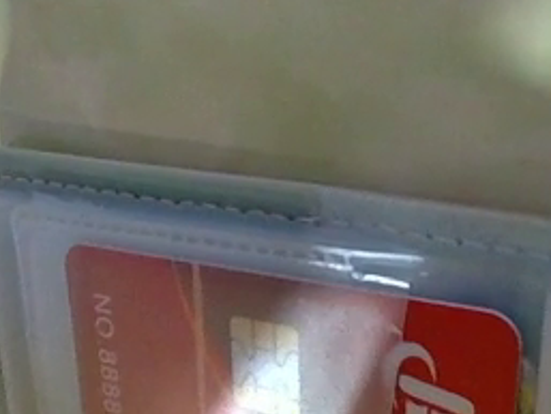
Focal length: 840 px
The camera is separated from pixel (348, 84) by 8 cm.
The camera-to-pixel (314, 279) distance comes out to 9 cm.
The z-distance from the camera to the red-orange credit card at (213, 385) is 9 cm.
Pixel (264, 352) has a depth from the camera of 9 cm.
